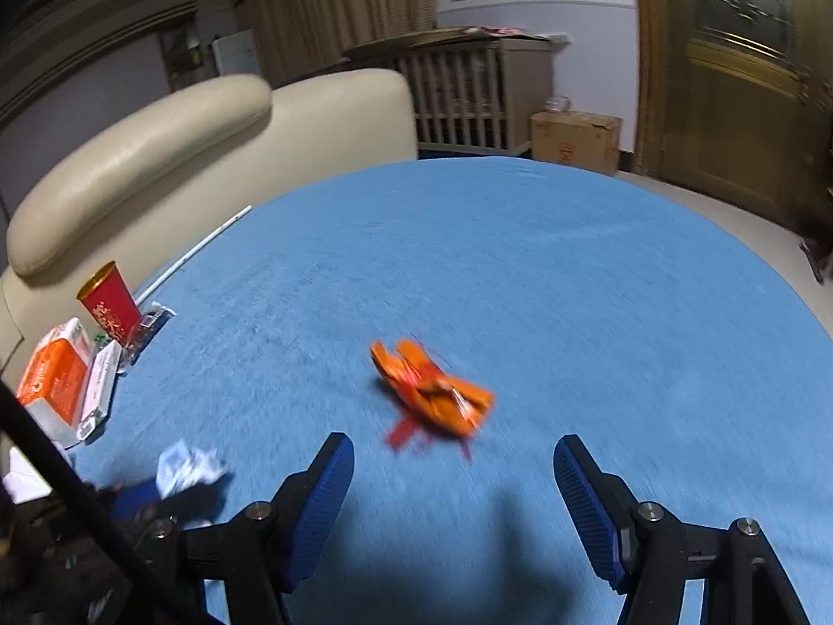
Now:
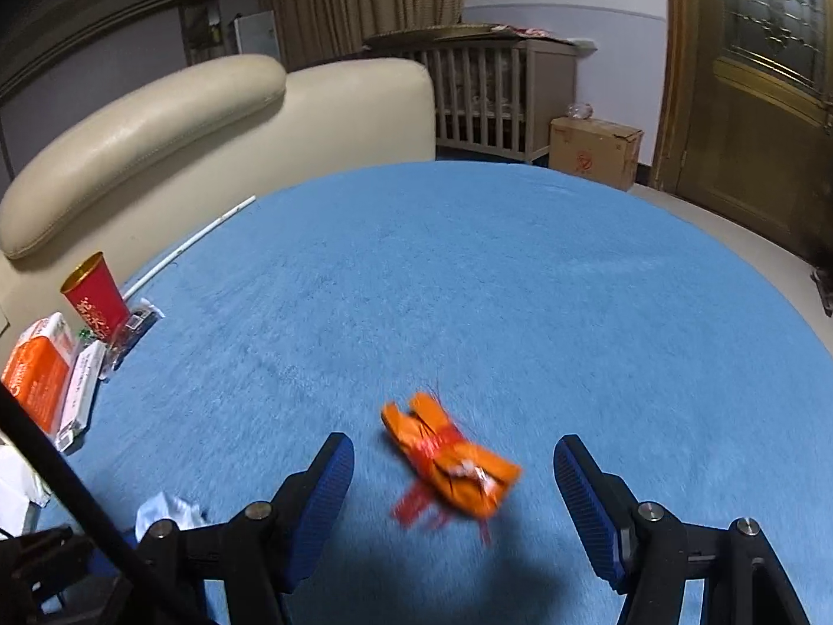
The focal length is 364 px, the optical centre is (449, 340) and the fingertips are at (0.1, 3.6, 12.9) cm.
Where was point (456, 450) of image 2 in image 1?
[436, 379]
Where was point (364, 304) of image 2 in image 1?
[357, 283]
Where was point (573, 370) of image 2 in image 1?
[542, 319]
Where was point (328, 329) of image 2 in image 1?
[326, 306]
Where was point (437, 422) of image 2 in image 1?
[419, 360]
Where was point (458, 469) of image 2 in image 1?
[435, 388]
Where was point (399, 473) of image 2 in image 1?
[390, 410]
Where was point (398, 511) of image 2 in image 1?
[390, 439]
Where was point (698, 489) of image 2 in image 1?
[665, 410]
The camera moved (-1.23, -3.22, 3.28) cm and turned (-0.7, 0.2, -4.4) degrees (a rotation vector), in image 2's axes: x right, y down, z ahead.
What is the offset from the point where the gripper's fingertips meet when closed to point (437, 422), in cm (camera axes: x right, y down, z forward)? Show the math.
Same point in image 1: (419, 360)
Lens distortion: small
With the camera's turn undone = (419, 360) rotated by (0.7, -0.2, 4.4) degrees = (416, 353)
Parallax in y = 353 - 422 = -69 px
Pixels from centre = 353 - 340 = 13 px
Depth = (focal length · move down - pixels from centre · move ahead) / parallax = (364 · (-3.22) - 13 · 3.28) / (-69) = (-1172.08 - 42.64) / (-69) = -1214.72 / (-69) = 17.6 cm
Right of the camera = (x - centre x) · depth / focal length = (437 - 449) · 17.6 / 364 = -0.6 cm
Down from the camera = (y - centre y) · depth / focal length = (422 - 340) · 17.6 / 364 = 4.0 cm
Offset = (right, down, depth) - fingertips = (-0.6, 4.0, 17.6) - (0.1, 3.6, 12.9) = (-0.7, 0.4, 4.7) cm
Between the fingers? no
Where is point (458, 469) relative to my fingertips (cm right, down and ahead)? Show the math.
Same point in image 1: (435, 388)
Lens distortion: small
With the camera's turn undone = (435, 388) rotated by (0.7, -0.2, 4.4) degrees = (430, 382)
Parallax in y = 382 - 469 = -87 px
Pixels from centre = 382 - 340 = 42 px
Depth = (focal length · move down - pixels from centre · move ahead) / parallax = (364 · (-3.22) - 42 · 3.28) / (-87) = (-1172.08 - 137.76) / (-87) = -1309.84 / (-87) = 15.1 cm
Right of the camera ≈ 0.4 cm
Down from the camera ≈ 5.6 cm
Offset = (right, down, depth) - fingertips = (0.4, 5.6, 15.1) - (0.1, 3.6, 12.9) = (0.3, 2.0, 2.2) cm
Between the fingers? no
